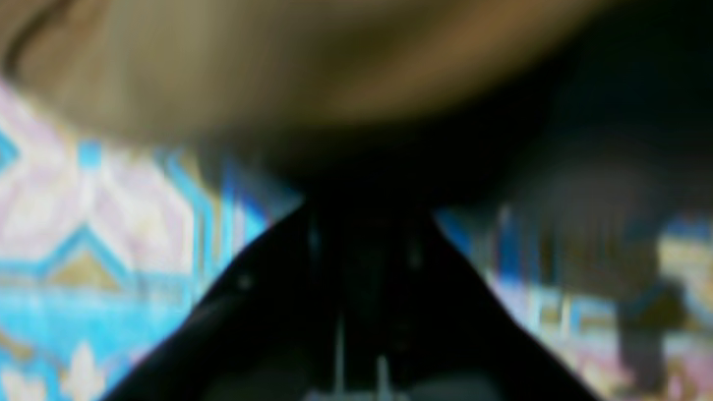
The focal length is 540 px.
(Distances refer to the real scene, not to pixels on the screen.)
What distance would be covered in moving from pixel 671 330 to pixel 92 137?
7.65 inches

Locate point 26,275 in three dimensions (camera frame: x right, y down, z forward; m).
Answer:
(-0.104, 0.024, 0.168)

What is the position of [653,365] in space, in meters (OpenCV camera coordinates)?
(0.095, 0.053, 0.166)

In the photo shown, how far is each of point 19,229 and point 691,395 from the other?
221mm

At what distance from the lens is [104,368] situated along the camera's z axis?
16.4 cm

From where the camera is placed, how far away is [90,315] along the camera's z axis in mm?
167

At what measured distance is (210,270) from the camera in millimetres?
170

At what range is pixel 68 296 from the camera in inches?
6.59

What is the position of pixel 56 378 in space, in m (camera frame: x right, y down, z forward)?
(-0.093, 0.056, 0.163)

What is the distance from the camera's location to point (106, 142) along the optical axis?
0.559 ft

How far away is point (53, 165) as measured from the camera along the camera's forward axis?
0.17 m

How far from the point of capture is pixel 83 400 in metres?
0.16

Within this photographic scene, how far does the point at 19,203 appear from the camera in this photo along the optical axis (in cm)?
17.1

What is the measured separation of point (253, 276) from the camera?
8.6cm

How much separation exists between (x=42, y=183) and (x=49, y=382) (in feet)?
0.21
